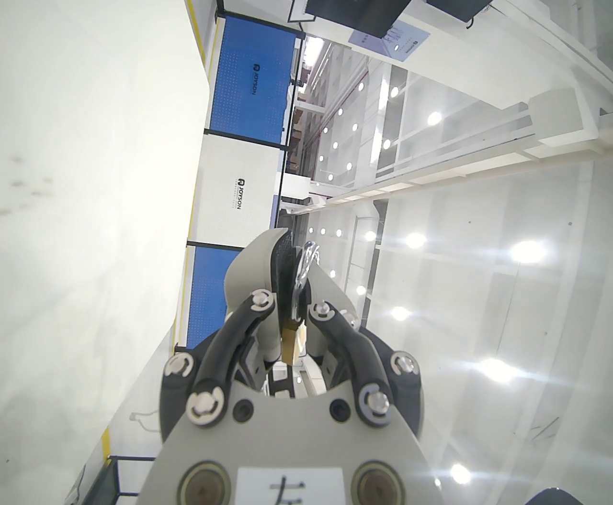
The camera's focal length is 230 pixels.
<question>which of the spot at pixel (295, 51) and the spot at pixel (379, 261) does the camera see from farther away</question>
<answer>The spot at pixel (379, 261).</answer>
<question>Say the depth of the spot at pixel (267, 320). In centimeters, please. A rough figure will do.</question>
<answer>9cm.</answer>
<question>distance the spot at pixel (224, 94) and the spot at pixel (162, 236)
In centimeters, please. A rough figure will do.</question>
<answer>316cm.</answer>
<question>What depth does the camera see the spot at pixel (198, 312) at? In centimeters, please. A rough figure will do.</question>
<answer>314cm.</answer>
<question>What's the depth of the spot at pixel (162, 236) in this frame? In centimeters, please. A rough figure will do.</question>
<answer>39cm.</answer>
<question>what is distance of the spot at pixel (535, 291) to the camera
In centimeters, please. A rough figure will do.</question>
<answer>355cm.</answer>
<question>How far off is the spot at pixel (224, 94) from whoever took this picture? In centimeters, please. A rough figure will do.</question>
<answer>279cm.</answer>
